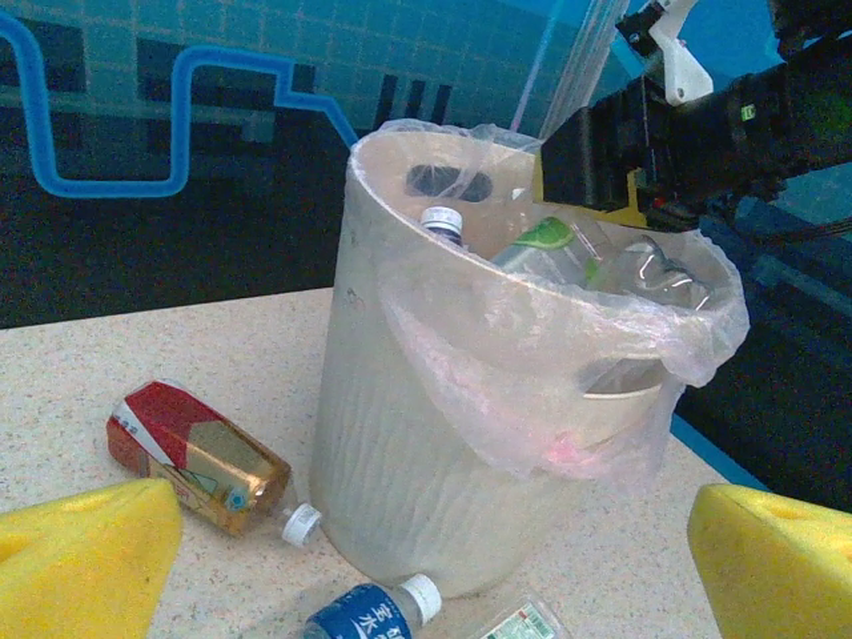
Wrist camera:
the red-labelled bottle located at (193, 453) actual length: 0.184 m
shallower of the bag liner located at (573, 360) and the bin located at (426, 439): The bag liner
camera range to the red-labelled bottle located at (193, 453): 0.390 m
